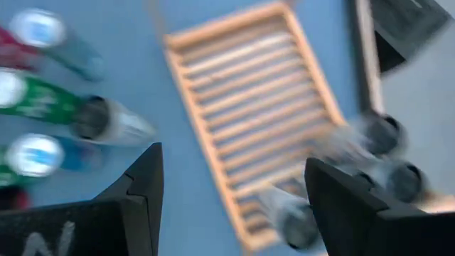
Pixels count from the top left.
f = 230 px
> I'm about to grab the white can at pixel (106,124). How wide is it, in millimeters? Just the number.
50
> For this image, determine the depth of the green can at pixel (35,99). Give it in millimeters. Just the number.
318
